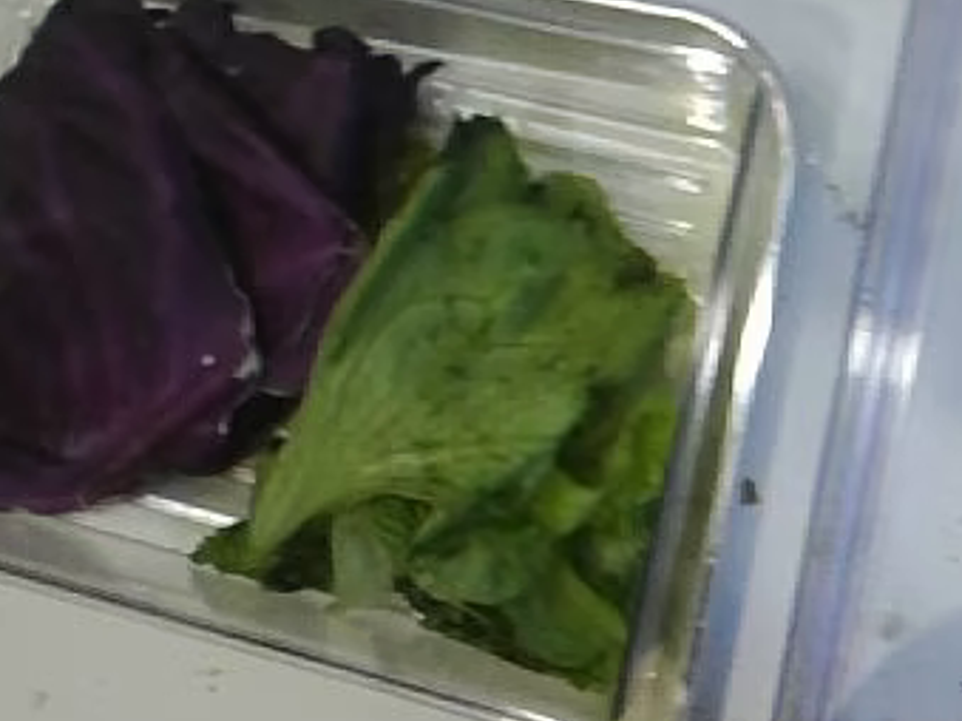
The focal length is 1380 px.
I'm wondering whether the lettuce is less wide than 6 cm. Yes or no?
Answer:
No
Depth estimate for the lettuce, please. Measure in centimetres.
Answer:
27.7 cm
